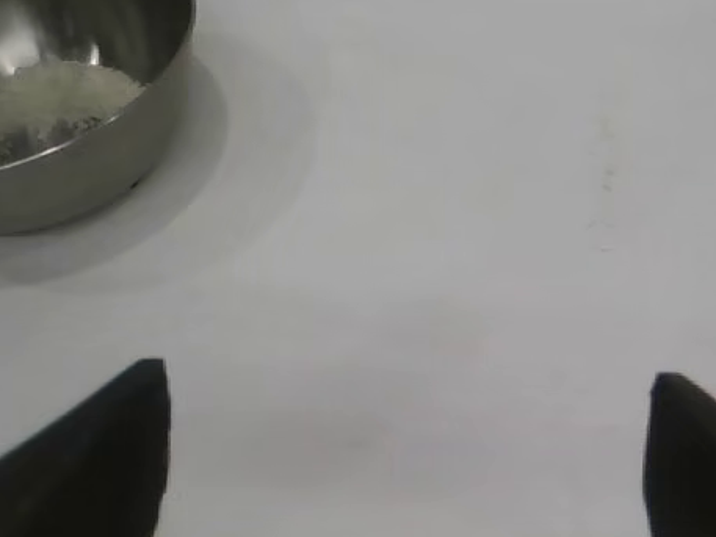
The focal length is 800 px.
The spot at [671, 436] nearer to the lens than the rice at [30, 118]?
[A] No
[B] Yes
[B]
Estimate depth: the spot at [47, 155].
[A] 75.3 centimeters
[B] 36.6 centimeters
[B]
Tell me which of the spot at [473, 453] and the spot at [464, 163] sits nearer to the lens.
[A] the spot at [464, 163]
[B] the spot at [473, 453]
[B]
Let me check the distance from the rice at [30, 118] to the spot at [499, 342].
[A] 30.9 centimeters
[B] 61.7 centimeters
[A]
